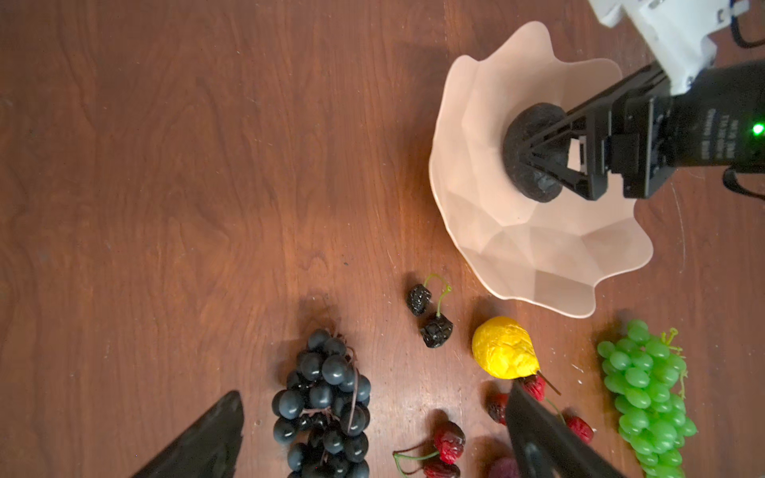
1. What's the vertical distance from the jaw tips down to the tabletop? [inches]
~6.7 in
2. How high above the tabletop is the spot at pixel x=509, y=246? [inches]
~0.7 in
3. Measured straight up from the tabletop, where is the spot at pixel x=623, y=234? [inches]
~2.0 in
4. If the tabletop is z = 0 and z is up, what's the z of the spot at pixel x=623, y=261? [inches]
~2.4 in
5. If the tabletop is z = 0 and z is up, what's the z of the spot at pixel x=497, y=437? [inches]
~0.0 in
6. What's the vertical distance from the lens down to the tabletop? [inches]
~10.4 in
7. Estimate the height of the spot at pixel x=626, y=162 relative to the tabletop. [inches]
~4.6 in
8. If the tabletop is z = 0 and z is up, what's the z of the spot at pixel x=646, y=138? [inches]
~5.2 in
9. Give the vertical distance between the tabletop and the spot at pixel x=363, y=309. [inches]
~0.0 in
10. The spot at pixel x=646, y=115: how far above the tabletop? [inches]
~5.4 in
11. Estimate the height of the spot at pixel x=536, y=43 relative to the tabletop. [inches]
~2.0 in
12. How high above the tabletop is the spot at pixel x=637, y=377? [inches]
~1.7 in
